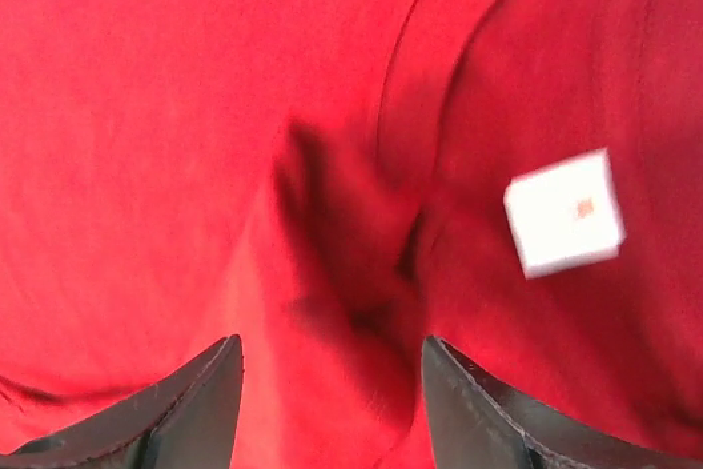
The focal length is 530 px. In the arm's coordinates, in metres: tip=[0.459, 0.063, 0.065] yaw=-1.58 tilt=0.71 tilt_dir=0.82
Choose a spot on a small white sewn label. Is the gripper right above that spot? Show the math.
Small white sewn label: at (563, 212)
Where the gripper would land: (392, 298)
Gap right in the image ≈ 0.048 m
Gap up in the image ≈ 0.036 m
Image right, in the arm's axes = (cos(yaw), sin(yaw)) = (cos(-1.58), sin(-1.58)) = (-0.009, -1.000)
Image up, in the arm's axes = (-sin(yaw), cos(yaw)) = (1.000, -0.009)
Move = gap right × image right + gap up × image up = 0.048 × (-0.009, -1.000) + 0.036 × (1.000, -0.009) = (0.036, -0.048) m
Goal = tip + move = (0.459, 0.063) + (0.036, -0.048) = (0.495, 0.015) m
Length of the move = √(0.036² + (-0.048)²) = 0.060 m
Lined up (within 0.02 m)? 0.060 ≥ 0.02, so no
